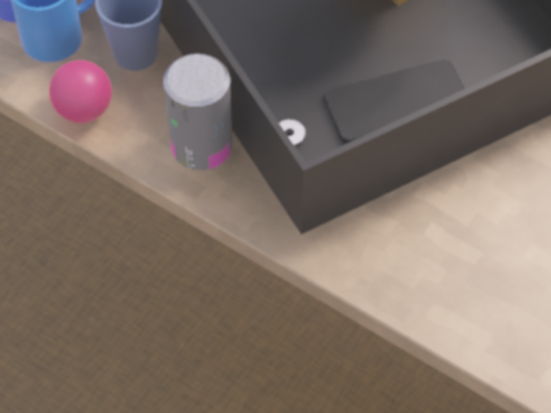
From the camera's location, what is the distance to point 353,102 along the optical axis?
1497 millimetres

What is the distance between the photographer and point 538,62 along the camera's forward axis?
1390 mm

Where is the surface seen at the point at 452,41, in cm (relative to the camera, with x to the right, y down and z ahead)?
(20.0, -18.7, 155.3)

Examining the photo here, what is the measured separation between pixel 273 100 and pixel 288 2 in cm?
14.1

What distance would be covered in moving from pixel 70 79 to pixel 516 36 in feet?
1.66

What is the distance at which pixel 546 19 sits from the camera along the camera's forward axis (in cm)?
157.1

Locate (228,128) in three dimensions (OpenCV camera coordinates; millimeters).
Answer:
(-49, -81, 1427)

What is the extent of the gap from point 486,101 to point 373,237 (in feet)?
0.60

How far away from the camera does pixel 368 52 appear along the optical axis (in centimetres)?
154.4

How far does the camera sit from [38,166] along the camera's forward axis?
224.7cm

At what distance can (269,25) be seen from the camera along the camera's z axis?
1.56m

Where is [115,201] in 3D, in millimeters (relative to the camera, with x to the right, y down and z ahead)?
(-258, -9, 2213)

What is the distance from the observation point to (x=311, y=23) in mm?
1566

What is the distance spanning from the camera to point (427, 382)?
6.702 ft

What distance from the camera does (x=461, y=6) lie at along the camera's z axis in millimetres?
1581
